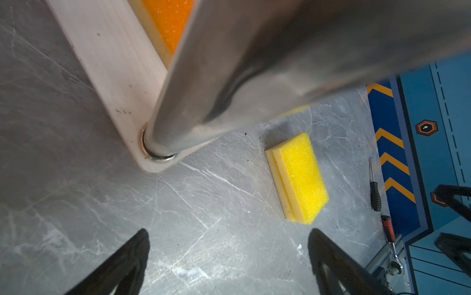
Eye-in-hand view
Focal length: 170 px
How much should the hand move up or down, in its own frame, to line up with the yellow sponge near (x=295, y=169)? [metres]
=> Move the gripper 0.05 metres down.
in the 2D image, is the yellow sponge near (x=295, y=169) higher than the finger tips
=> Yes.
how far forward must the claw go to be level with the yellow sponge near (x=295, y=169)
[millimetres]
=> Estimated 142 millimetres.
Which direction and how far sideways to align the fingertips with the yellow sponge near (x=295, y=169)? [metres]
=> From here, 0.10 metres to the right.
